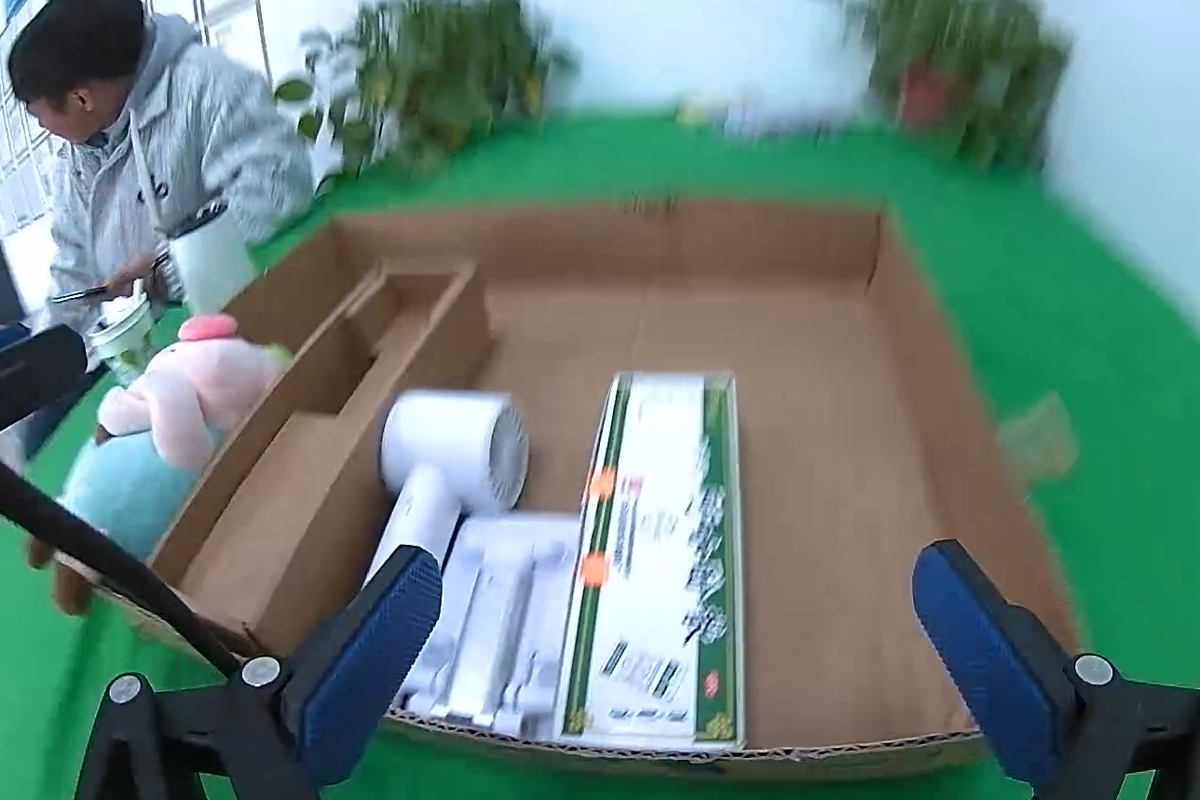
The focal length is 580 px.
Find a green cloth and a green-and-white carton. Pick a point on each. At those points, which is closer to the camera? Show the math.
Green cloth: at (1167, 450), depth ~ 26.4 cm
Green-and-white carton: at (650, 672), depth ~ 16.4 cm
Depths: 16.4 < 26.4
Closer to the camera: green-and-white carton
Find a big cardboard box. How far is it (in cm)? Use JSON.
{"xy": [867, 433], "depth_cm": 27.6}
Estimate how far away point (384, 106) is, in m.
0.713
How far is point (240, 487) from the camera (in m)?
0.200
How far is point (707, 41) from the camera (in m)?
0.857
